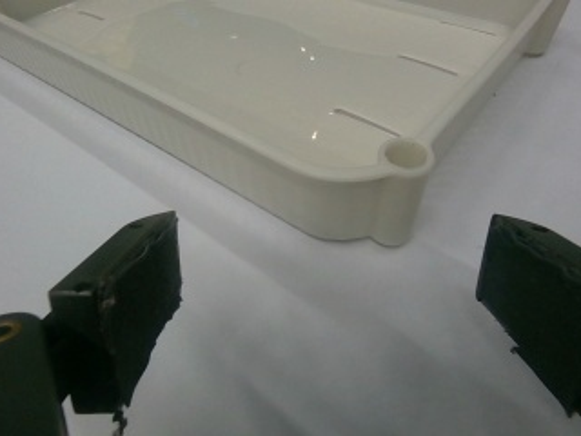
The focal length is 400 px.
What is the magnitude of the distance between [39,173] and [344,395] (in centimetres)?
16.4

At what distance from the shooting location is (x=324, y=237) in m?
0.148

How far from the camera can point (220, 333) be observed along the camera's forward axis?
0.421 feet

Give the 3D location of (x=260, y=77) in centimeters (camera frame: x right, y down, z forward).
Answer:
(-1.7, -7.9, 22.0)

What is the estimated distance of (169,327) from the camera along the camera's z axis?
13.0 centimetres

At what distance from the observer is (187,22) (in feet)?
0.865

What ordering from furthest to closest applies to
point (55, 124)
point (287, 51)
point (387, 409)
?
point (287, 51), point (55, 124), point (387, 409)

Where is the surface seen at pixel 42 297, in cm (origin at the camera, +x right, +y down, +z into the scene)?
(-8.8, 2.8, 13.9)

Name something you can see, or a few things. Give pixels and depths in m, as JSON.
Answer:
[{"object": "white tray", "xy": [315, 186], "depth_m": 0.128}]

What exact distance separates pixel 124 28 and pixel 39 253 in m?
0.182

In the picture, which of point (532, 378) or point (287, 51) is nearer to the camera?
point (532, 378)

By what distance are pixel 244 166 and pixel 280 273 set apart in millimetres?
41

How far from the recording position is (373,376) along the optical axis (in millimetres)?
117

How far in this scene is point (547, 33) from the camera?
218 mm

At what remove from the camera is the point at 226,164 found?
155 millimetres

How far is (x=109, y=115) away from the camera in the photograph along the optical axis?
0.199 m

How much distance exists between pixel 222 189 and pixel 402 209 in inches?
3.04

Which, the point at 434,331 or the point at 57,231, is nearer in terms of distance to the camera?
the point at 434,331
